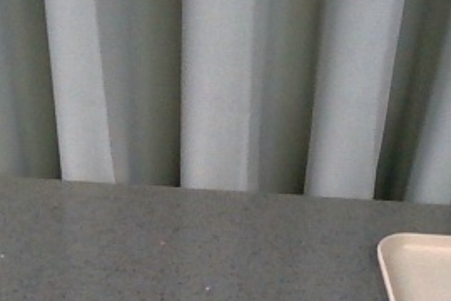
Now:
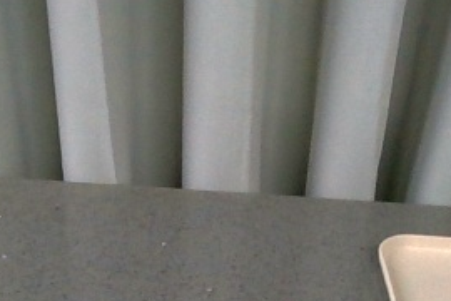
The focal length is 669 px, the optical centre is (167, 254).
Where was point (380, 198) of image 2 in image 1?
[378, 196]
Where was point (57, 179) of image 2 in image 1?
[55, 178]
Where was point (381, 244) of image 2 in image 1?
[380, 243]
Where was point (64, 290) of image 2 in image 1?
[62, 289]
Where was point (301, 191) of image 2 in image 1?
[300, 189]
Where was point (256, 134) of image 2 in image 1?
[255, 133]
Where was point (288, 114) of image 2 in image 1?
[286, 113]
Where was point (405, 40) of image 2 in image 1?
[403, 39]
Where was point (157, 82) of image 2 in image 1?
[156, 81]
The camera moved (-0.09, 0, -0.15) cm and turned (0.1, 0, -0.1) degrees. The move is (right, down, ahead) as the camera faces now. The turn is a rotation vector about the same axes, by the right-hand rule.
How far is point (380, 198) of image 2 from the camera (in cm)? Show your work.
In image 1: (378, 196)
Lens distortion: small
Without the rotation = (378, 196) rotated by (-0.1, 0, 0.1) degrees = (378, 198)
Disparity in x = 378 - 380 = -2 px, too small to triangulate
Depth ≈ 73.0 cm
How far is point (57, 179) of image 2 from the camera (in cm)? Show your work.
In image 1: (55, 178)
Lens distortion: small
Without the rotation = (55, 178) rotated by (-0.1, 0, 0.1) degrees = (55, 179)
Disparity in x = 55 - 57 = -2 px, too small to triangulate
Depth ≈ 75.4 cm
